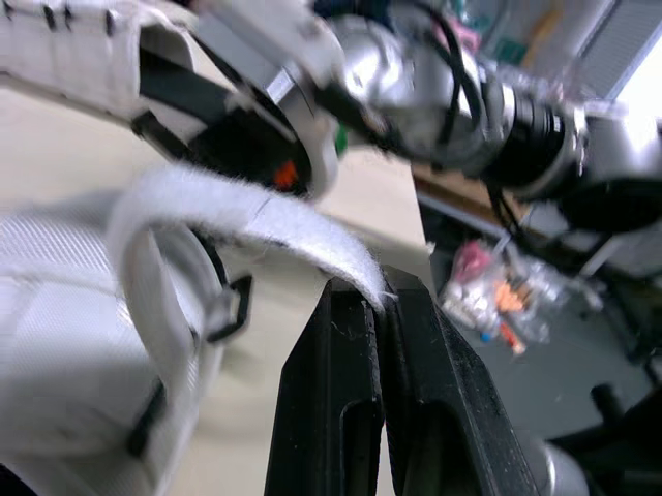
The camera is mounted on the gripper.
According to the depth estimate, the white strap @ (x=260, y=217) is 6.5 cm from the camera.
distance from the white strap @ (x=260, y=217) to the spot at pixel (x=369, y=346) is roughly 2.7 cm
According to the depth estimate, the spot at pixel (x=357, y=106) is 14.3 cm from the camera.
